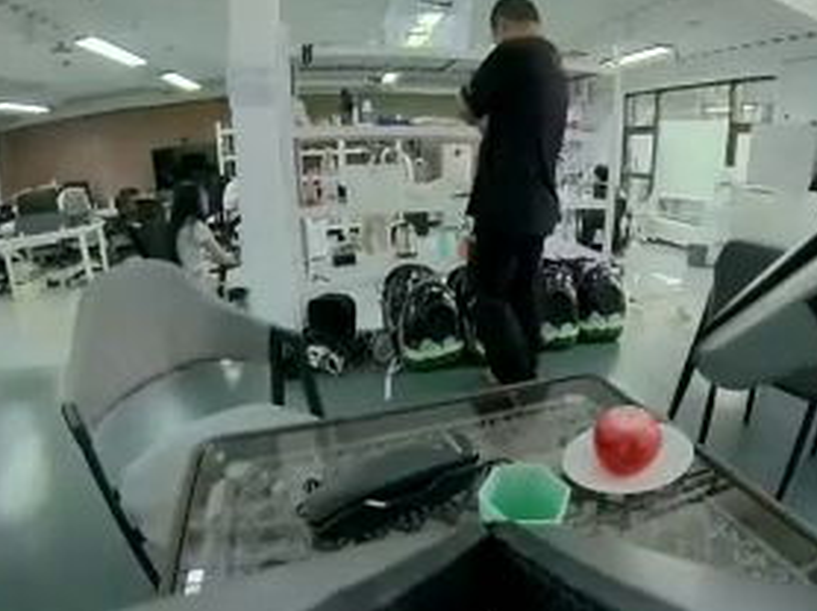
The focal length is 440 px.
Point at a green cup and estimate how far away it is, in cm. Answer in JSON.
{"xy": [524, 494], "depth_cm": 34.7}
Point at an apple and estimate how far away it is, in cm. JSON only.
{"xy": [627, 436], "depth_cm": 46.9}
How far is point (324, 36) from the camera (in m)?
4.637
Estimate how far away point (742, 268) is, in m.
1.139
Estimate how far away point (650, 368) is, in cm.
218.6
